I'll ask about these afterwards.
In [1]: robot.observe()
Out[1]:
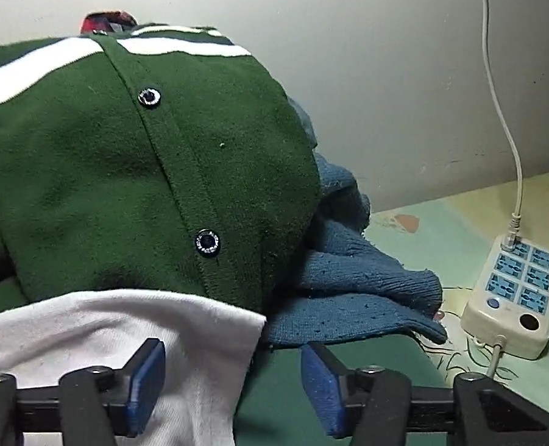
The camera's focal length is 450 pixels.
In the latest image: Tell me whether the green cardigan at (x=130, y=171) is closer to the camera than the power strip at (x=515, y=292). Yes
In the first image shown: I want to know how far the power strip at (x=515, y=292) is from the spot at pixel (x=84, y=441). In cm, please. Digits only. 48.3
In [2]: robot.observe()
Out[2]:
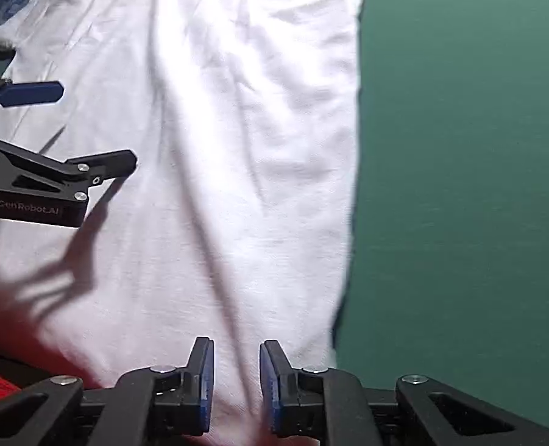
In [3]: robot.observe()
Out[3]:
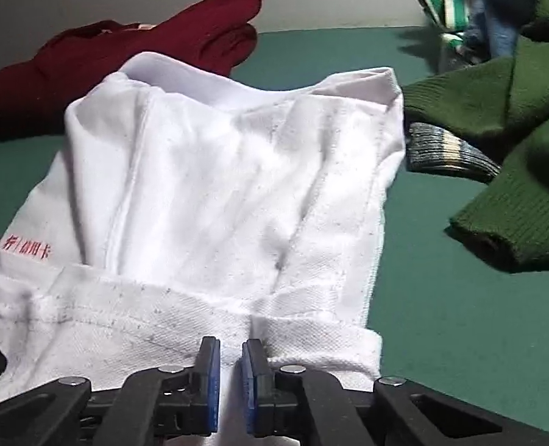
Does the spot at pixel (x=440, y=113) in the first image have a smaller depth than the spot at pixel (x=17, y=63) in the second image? No
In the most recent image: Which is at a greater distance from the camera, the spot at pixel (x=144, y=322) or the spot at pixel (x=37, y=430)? spot at pixel (x=144, y=322)
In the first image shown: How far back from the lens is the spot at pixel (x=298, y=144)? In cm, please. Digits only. 28.5
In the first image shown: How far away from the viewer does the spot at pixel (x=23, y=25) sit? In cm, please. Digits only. 35.8
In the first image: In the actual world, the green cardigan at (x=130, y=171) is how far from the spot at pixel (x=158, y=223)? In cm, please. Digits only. 3.8
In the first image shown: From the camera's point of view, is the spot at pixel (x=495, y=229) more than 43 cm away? Yes
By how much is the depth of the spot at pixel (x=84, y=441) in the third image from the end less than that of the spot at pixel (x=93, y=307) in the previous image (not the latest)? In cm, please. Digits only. 18.4
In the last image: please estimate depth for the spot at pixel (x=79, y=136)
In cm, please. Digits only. 26.4
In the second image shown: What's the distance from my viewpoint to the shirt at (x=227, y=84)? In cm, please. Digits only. 29.1
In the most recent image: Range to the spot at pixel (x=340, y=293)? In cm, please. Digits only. 17.5
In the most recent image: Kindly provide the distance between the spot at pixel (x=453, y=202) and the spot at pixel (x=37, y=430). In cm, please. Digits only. 22.4
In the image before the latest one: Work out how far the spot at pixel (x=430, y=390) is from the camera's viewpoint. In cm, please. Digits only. 8.7
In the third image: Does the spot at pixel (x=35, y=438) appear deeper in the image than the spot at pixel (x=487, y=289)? No
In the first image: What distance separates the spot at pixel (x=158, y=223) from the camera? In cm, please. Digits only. 22.2
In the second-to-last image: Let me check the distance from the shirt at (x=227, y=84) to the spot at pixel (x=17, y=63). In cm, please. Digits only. 36.1
